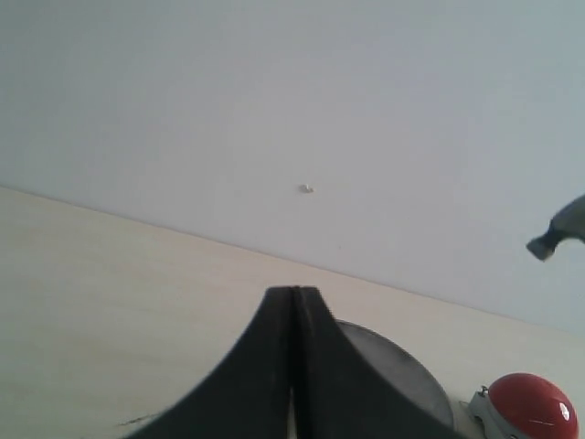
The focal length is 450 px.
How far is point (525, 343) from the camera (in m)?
0.743
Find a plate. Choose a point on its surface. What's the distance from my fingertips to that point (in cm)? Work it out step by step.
Where the fingertips would meet: pixel (297, 318), depth ≈ 12.0 cm
Plate: pixel (398, 375), depth ≈ 52.9 cm
Forward = object depth − fingertip depth = 52.9 − 12.0 = 40.9 cm
Right of the fingertips ≈ 12.4 cm
Down from the fingertips ≈ 17.4 cm
Straight-line distance = √(forward² + right² + down²) = √(40.9² + 12.4² + 17.4²) = 46.1 cm
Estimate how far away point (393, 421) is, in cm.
6.3
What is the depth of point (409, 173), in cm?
68.7
